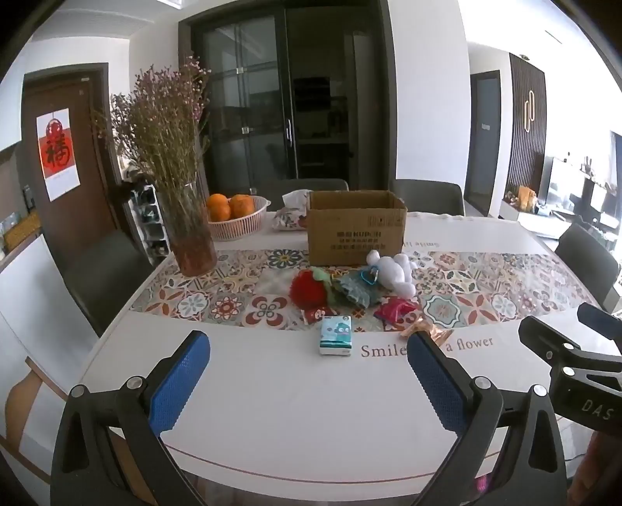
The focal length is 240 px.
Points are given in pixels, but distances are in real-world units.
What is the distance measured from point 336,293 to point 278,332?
138 mm

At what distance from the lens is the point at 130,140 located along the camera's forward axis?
365mm

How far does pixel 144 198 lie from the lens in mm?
1596

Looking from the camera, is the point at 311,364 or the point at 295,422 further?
the point at 311,364

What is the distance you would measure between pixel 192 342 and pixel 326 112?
2095 millimetres

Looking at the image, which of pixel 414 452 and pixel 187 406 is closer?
pixel 414 452

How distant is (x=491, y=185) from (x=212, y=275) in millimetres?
3465

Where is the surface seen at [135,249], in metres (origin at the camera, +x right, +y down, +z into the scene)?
(-0.729, -0.065, 0.816)

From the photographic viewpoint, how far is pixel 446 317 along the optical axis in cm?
42.3

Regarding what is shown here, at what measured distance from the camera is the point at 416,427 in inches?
10.16

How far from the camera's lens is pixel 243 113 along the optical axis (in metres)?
1.507

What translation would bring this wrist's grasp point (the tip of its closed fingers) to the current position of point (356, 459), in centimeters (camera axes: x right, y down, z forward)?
(6.4, 22.2, 10.2)

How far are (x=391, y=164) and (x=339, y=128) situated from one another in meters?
0.615

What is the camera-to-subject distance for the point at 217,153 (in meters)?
1.698

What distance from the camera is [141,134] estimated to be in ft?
1.179

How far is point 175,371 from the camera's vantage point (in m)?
0.077

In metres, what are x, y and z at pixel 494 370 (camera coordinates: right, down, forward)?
(0.334, 0.189, 0.300)

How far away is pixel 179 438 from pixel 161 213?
1.628 feet

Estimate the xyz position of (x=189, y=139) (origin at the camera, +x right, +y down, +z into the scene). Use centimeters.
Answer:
(-27.9, -29.3, 45.6)

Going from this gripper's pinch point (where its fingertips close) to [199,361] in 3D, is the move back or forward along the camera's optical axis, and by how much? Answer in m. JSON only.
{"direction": "back", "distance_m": 0.033}

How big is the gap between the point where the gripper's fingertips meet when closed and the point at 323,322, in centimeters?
29.2

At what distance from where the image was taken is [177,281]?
1.913ft

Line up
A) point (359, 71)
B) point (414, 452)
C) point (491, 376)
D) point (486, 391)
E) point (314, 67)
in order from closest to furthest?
point (486, 391)
point (414, 452)
point (491, 376)
point (359, 71)
point (314, 67)

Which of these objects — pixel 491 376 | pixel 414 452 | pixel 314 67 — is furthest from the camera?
pixel 314 67

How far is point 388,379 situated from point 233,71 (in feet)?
6.619

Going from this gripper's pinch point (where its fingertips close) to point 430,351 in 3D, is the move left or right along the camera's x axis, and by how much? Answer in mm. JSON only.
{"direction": "right", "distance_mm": 53}

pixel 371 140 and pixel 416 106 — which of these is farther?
pixel 371 140
